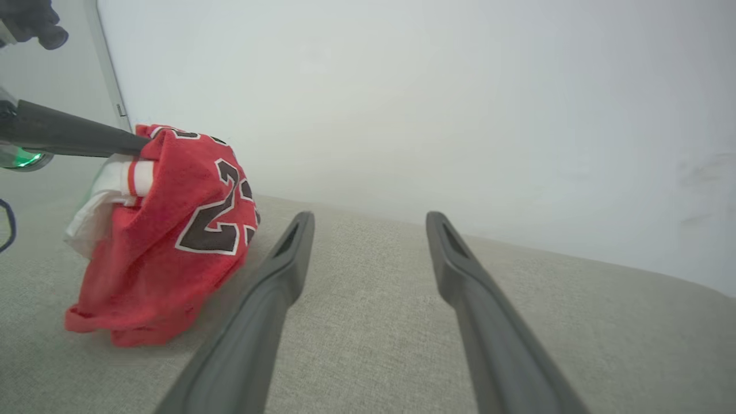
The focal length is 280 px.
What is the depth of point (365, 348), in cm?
22.9
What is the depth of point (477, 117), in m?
0.521
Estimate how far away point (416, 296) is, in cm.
28.5
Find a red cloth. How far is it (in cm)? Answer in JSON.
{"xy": [164, 260], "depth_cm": 18.1}
